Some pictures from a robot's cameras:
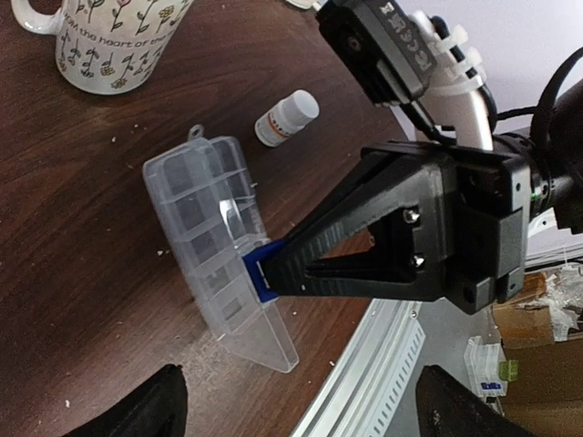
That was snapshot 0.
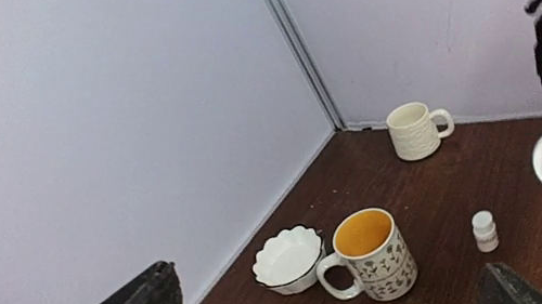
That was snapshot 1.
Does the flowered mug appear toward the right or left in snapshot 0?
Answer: Left
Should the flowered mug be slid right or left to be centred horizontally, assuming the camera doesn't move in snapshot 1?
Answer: Left
